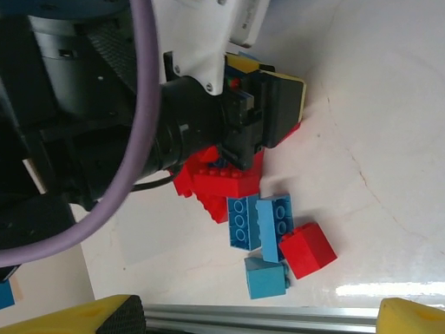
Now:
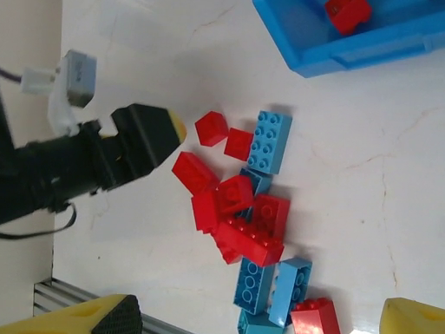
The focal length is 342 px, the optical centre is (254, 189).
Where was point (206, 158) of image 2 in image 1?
hidden
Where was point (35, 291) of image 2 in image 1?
hidden
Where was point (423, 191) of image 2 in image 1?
[360, 81]
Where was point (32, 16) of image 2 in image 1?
hidden
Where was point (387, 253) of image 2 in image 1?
[349, 156]
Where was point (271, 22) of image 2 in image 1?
out of view
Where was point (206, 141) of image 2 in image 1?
hidden
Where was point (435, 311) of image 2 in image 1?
on the gripper
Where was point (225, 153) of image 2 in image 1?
hidden
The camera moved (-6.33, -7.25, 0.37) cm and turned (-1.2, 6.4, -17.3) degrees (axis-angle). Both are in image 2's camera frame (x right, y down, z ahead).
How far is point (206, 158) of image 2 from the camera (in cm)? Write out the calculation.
Match in image 1: hidden, so can't triangulate
Depth: about 44.1 cm
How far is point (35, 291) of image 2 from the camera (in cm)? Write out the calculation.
Match in image 1: hidden, so can't triangulate
Depth: about 74.8 cm
